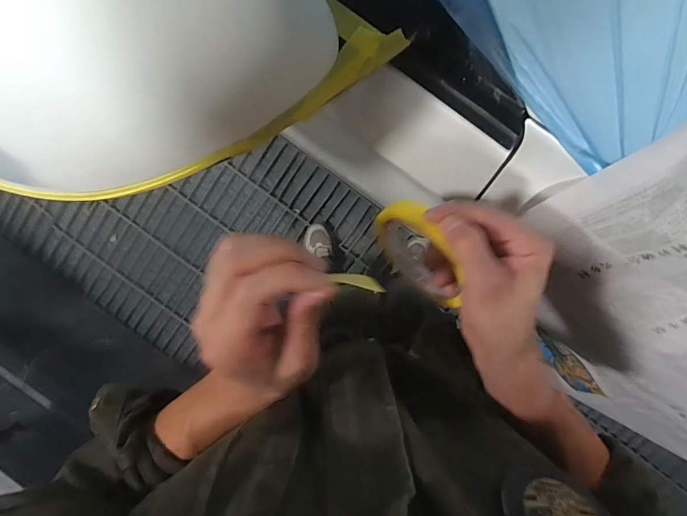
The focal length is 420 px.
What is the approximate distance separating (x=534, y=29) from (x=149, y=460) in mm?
373

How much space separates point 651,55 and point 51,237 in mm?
1798

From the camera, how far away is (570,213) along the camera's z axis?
0.32 meters

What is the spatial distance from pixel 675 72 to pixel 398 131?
0.19 m

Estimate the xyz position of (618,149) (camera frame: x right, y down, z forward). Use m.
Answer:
(0.170, -0.067, 0.258)

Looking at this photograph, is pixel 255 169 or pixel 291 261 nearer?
pixel 291 261

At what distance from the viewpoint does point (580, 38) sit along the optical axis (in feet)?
0.68

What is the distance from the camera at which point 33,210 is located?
60.05 inches

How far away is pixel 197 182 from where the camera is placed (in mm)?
1460

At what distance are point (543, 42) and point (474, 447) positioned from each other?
0.862ft

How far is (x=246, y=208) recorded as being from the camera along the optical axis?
57.74 inches

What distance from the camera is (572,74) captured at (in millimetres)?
226

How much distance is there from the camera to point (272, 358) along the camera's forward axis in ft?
0.80

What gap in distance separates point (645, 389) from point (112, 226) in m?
1.59

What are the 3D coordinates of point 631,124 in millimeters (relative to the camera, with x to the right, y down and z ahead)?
(165, -76, 239)

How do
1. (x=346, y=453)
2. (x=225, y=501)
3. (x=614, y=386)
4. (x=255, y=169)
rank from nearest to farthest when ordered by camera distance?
(x=225, y=501) → (x=346, y=453) → (x=614, y=386) → (x=255, y=169)

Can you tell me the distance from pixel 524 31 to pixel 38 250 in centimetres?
178.8

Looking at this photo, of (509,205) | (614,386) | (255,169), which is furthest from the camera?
(255,169)

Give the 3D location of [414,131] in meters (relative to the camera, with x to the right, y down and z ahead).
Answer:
(0.060, -0.105, 0.351)

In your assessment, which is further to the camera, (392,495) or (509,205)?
(509,205)

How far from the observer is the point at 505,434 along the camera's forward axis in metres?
0.30

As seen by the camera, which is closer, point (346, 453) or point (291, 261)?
point (291, 261)

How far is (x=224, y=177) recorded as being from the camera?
4.730 ft
